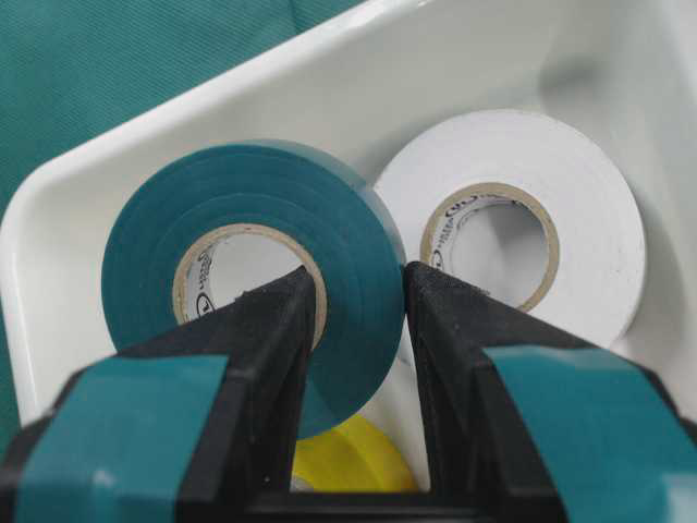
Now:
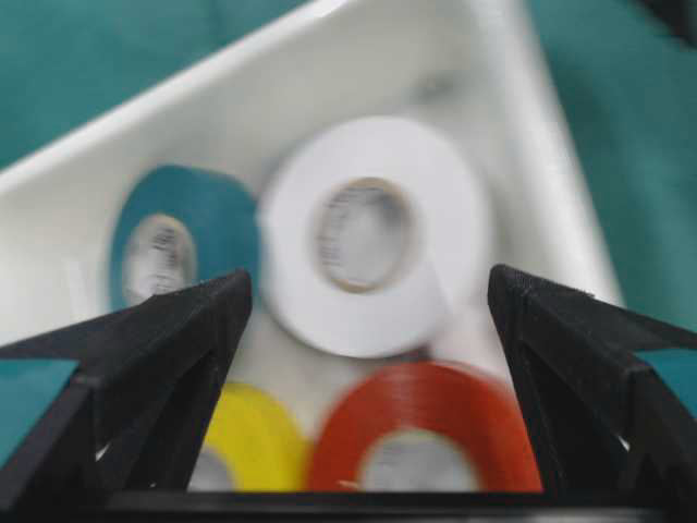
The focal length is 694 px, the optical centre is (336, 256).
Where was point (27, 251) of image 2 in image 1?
[72, 250]
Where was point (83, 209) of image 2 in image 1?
hidden
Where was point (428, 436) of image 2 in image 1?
hidden
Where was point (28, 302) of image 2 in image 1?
[72, 308]
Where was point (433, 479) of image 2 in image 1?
out of view
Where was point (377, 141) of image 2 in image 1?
[502, 138]
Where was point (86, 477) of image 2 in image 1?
on the gripper
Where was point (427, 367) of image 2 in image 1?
hidden
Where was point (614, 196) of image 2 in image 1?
out of view
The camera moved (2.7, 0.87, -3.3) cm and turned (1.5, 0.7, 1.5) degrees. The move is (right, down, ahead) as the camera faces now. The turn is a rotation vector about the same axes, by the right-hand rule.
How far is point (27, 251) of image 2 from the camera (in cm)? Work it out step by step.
In image 1: (72, 250)
Lens distortion: small
With the camera's turn undone = (72, 250) rotated by (-1.5, -0.7, -1.5) degrees = (62, 275)
Disparity in x = 62 − 27 = 35 px
Pixels from centre = 62 − 336 = -274 px
Depth = (focal length × move right − pixels from centre × move ahead) / disparity = (694 × 2.7 − (-274) × (-3.3)) / 35 = (1873.8 − 904.2) / 35 = 969.6 / 35 = 27.7 cm
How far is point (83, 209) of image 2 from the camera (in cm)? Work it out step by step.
In image 1: hidden, so can't triangulate
Depth by eye ≈ 26.3 cm
